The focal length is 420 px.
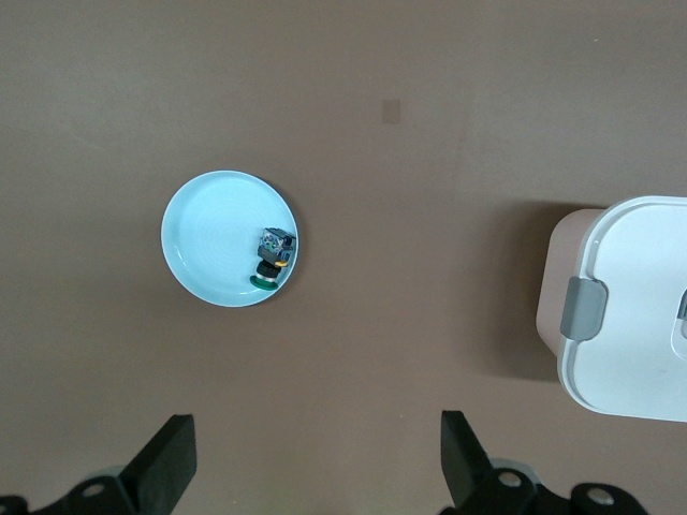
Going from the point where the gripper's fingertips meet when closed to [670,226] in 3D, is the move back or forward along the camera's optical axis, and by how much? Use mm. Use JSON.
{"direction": "forward", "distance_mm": 235}

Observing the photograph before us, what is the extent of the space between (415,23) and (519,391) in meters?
0.520

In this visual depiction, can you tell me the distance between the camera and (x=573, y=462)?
2.053ft

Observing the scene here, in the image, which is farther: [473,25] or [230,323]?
[230,323]

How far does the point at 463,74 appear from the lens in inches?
20.39

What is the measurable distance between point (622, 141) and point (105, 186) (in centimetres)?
68.4

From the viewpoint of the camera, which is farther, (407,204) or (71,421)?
(71,421)

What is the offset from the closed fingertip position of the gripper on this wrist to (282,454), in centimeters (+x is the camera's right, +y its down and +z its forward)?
(-8.9, 23.5, 47.6)

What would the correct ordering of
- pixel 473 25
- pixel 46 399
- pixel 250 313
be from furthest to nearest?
pixel 46 399 → pixel 250 313 → pixel 473 25

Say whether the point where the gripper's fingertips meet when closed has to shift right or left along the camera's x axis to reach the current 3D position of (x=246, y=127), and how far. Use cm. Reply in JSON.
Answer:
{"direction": "left", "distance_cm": 12.0}

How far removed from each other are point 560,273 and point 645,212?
10.8 centimetres

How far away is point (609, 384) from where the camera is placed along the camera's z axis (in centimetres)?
43.7

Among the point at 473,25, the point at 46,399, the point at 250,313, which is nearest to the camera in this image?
the point at 473,25

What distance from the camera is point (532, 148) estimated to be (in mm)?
534

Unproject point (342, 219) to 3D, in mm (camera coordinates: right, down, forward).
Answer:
(-5, -57, 561)

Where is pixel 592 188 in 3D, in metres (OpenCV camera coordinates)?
(0.321, -0.097, 0.541)

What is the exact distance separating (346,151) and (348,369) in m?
0.307

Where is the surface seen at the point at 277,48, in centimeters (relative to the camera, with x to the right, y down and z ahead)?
(-8.7, -26.8, 51.9)

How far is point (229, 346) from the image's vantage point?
0.605 m

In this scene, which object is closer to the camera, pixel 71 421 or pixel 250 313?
pixel 250 313

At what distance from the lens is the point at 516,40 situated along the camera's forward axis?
19.99 inches

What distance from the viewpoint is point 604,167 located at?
535 millimetres

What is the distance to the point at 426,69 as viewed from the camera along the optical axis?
1.700 feet

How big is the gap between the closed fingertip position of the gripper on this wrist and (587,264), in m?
0.364

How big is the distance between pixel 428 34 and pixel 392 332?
39.1cm

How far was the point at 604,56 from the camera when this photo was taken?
508 millimetres

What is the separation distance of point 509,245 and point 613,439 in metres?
0.343
